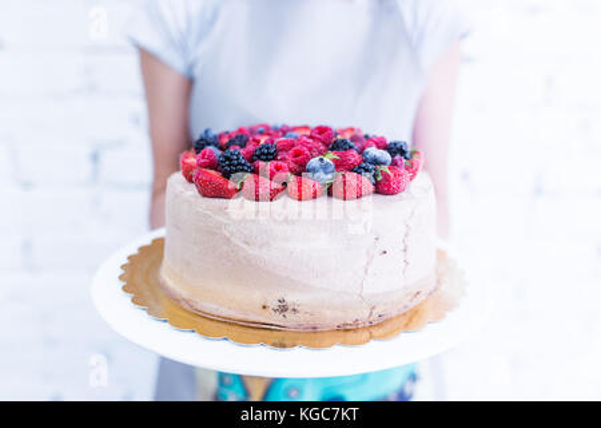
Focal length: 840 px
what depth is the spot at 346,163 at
Around 26.1 in
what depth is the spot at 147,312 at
Around 25.8 in
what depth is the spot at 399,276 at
Around 26.5 in
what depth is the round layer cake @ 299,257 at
Around 25.0 in
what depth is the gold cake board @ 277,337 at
Around 24.8 in
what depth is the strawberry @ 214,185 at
Around 25.6 in
